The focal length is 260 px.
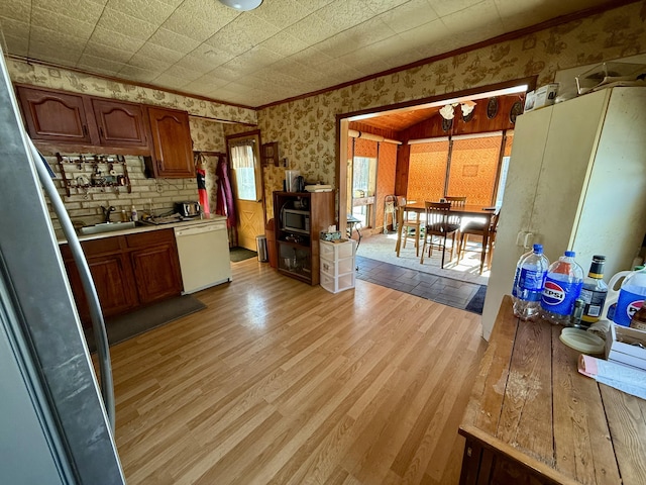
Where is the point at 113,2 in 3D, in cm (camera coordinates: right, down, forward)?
(-134, -154, 165)

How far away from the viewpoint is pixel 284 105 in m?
3.84

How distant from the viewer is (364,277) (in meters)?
3.82

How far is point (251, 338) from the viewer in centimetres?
238

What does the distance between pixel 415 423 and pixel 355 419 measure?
361 mm

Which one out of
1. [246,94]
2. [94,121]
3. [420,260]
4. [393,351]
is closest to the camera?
[393,351]

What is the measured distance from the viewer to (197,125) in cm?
459

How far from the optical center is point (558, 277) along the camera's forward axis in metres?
1.17

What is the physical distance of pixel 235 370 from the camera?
2.01m

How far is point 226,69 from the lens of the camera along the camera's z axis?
266 centimetres

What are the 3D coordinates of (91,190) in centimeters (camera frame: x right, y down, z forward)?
(-259, -58, 288)

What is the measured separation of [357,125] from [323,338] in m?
4.61

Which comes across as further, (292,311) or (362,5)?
(292,311)

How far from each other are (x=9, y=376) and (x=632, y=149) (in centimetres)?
255

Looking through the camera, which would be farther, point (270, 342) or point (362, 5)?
point (270, 342)

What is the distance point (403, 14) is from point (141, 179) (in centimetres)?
325

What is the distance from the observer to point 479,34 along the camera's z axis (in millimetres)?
2062

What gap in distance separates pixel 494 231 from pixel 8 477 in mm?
4887

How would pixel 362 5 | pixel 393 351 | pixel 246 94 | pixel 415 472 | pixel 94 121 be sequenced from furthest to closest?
pixel 246 94
pixel 94 121
pixel 393 351
pixel 362 5
pixel 415 472

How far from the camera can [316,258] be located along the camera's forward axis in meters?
3.48

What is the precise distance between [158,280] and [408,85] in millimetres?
3508

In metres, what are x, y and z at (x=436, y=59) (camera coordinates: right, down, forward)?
(1.08, -1.74, 2.44)

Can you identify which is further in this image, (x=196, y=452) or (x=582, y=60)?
(x=582, y=60)
